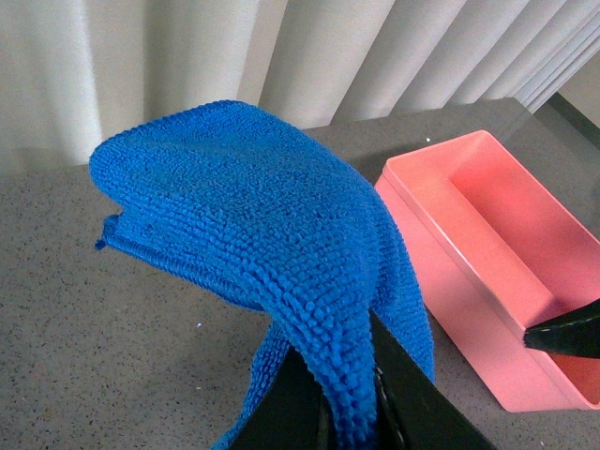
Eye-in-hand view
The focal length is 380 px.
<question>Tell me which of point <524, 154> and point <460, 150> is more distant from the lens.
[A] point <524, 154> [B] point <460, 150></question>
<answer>A</answer>
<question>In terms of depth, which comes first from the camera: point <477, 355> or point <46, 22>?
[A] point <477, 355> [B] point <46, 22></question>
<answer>B</answer>
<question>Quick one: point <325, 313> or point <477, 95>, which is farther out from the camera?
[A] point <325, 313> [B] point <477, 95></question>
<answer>B</answer>
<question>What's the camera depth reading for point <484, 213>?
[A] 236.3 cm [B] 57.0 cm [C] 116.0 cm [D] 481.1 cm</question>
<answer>B</answer>
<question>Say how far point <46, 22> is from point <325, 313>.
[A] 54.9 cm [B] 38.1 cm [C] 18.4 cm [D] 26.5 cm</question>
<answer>B</answer>
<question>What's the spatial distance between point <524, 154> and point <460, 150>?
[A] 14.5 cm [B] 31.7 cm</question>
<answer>B</answer>
